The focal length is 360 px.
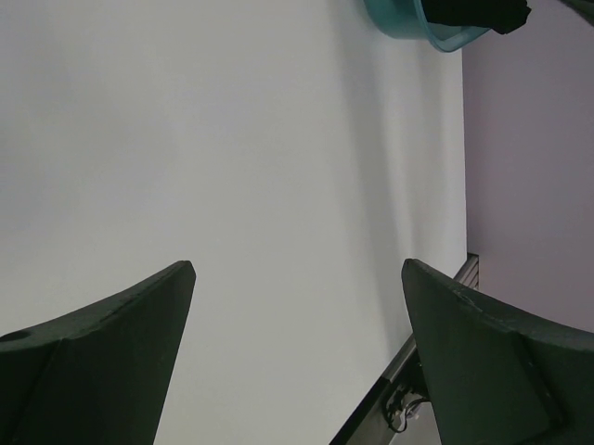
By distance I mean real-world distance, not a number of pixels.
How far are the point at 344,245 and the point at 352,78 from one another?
7.31 inches

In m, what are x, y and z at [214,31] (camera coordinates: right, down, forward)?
(-0.062, -0.141, 0.261)

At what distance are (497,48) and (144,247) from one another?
0.626m

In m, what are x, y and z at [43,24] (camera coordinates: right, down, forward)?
(-0.136, -0.106, 0.190)

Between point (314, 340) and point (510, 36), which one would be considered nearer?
point (314, 340)

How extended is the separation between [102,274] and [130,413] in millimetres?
163

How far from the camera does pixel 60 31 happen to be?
19.6cm

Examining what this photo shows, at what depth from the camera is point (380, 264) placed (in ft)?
1.637

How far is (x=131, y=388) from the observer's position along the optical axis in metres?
0.095

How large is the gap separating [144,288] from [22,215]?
0.139 meters

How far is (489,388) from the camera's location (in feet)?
0.269

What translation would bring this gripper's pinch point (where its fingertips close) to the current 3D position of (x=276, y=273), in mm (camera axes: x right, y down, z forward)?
(-21, 29, 202)

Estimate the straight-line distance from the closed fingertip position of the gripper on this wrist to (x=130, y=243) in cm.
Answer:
14.7

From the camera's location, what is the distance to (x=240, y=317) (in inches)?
12.91

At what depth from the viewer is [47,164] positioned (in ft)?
0.663

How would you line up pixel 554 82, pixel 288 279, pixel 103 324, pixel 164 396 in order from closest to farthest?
pixel 103 324
pixel 164 396
pixel 288 279
pixel 554 82

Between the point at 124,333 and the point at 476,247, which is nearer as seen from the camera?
the point at 124,333

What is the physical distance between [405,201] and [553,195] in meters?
0.330

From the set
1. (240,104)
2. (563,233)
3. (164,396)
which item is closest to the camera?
(164,396)

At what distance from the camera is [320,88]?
1.156 feet

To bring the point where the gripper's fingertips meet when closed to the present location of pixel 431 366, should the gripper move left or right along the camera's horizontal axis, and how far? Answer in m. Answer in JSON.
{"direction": "right", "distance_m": 0.045}

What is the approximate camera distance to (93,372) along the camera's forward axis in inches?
3.08

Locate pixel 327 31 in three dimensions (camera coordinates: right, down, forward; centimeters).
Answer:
(2.6, -18.7, 34.6)

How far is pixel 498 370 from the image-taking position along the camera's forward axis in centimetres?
7.8

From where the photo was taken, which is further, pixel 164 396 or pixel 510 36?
pixel 510 36

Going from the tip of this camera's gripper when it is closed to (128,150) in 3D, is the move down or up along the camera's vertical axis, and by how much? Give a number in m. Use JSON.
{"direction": "up", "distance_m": 0.066}

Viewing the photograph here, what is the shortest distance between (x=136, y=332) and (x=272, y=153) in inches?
9.58
